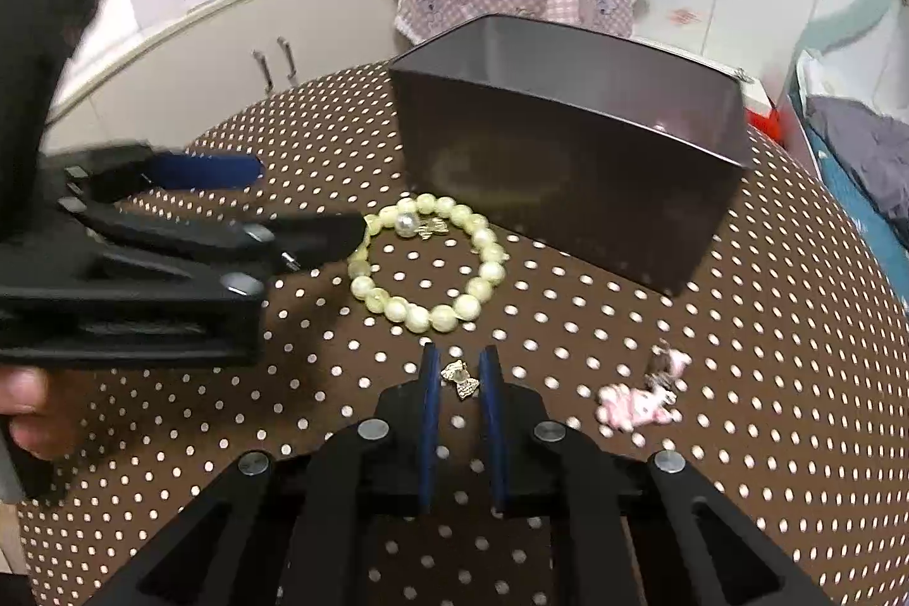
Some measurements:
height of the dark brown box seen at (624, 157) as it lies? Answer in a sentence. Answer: The dark brown box seen at (624, 157) stands 6.7 cm high.
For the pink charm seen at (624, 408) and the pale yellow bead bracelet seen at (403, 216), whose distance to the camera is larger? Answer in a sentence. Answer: Between the pink charm seen at (624, 408) and the pale yellow bead bracelet seen at (403, 216), the more distant from the lens is the pale yellow bead bracelet.
